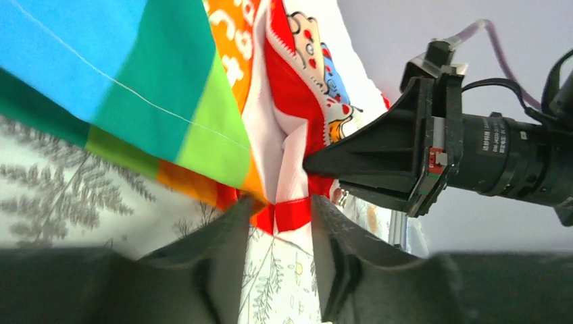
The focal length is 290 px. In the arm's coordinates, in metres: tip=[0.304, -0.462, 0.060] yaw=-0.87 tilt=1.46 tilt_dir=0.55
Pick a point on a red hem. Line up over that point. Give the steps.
Red hem: pixel (292, 215)
Where the gripper would land: (221, 217)
Error right in the image ~ 0.054 m
Error up in the image ~ 0.015 m
Image right, in the arm's axes = (cos(yaw), sin(yaw)) = (cos(-0.87), sin(-0.87)) = (0.645, -0.764)
Image up, in the arm's axes = (-sin(yaw), cos(yaw)) = (0.764, 0.645)
Move = error right * image right + error up * image up = 0.054 * (0.645, -0.764) + 0.015 * (0.764, 0.645) = (0.046, -0.032) m
Target = tip + move = (0.304, -0.462) + (0.046, -0.032) = (0.350, -0.494) m
Length of the move = sqrt(0.046**2 + (-0.032)**2) = 0.056 m
Lined up already (within 0.02 m)? 0.056 >= 0.02, so no
